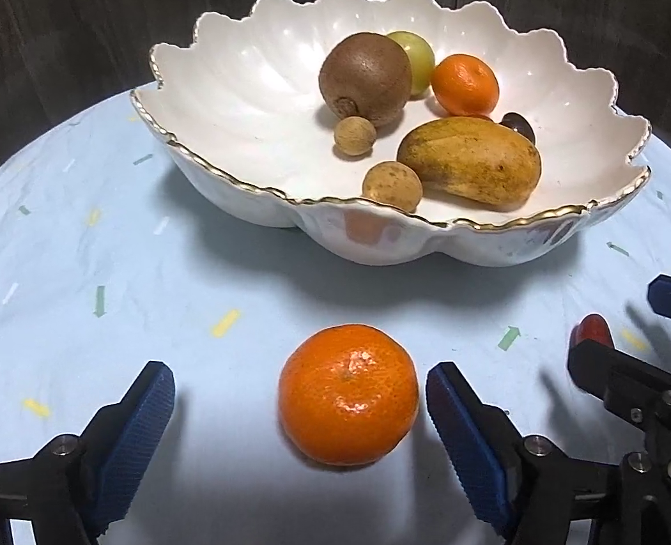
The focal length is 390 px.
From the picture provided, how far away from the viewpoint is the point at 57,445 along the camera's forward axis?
63mm

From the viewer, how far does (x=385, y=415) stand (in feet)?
0.35

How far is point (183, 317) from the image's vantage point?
0.515ft

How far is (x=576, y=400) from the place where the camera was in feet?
0.44

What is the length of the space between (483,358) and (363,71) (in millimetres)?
159

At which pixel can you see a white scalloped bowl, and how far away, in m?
(496, 225), 0.112 m

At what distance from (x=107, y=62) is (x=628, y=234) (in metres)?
0.56

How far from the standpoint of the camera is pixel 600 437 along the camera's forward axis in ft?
0.41

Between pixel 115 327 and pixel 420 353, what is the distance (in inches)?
5.10

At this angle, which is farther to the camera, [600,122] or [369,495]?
[600,122]

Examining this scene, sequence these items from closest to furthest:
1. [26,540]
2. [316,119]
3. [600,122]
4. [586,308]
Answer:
[26,540] → [586,308] → [600,122] → [316,119]

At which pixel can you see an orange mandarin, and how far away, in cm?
(349,394), 10.7 cm

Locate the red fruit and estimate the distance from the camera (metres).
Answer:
[595,330], 0.140 metres

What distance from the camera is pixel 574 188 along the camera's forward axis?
18.1 cm

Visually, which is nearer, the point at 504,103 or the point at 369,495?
the point at 369,495

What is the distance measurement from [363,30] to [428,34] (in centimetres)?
5.5

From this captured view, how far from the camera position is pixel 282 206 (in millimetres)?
120

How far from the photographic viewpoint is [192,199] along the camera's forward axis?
204 mm

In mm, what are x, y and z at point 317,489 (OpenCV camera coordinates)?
(-5, 73, 118)

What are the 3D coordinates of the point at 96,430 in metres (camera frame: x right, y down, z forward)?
(-0.052, 0.036, 0.071)
